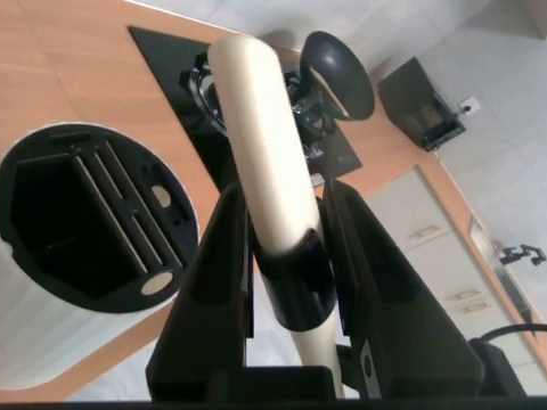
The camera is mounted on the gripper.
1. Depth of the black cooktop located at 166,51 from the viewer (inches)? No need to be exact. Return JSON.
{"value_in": 29}
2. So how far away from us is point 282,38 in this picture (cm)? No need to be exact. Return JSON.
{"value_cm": 115}
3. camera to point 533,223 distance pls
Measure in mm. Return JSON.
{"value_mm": 1956}
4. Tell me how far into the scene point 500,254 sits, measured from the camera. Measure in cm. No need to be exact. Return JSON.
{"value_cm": 204}
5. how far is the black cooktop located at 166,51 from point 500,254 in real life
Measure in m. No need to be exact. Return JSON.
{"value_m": 2.04}
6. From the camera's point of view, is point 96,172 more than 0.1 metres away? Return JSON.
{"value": true}
